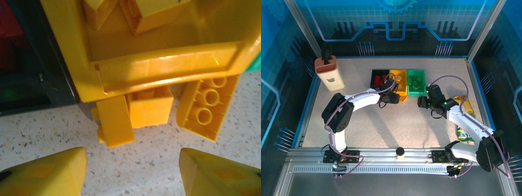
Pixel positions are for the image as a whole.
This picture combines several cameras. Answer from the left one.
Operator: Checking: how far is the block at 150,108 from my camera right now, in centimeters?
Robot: 11.2 centimetres
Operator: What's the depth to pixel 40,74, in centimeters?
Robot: 8.3 centimetres
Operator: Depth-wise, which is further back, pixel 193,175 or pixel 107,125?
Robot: pixel 107,125
